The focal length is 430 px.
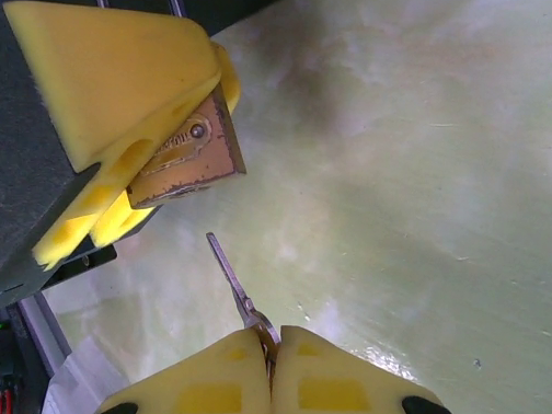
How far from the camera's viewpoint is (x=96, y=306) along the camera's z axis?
0.240 metres

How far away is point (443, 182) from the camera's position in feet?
0.333

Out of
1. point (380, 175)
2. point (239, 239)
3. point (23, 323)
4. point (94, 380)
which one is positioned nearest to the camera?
point (380, 175)

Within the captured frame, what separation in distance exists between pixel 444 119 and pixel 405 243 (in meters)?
0.031

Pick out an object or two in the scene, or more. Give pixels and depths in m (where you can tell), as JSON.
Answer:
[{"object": "brass padlock", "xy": [187, 158], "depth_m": 0.099}, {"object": "thin grey key", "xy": [234, 284]}]

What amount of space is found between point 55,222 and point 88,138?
0.067ft

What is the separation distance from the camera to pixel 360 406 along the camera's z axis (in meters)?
0.067

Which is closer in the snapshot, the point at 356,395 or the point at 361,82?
the point at 356,395

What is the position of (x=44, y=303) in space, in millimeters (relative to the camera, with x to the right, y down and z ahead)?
(-174, 73, 316)

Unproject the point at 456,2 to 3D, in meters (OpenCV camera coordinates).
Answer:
(0.044, -0.050, 0.102)

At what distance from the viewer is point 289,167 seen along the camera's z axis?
139 millimetres

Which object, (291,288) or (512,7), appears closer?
(512,7)

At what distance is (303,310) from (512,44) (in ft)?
0.286

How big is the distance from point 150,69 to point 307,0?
78 millimetres

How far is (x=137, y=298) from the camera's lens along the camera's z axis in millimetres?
206

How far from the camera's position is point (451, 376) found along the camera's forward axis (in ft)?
0.316

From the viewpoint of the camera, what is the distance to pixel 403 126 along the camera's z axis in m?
0.110

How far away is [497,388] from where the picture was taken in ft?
0.293
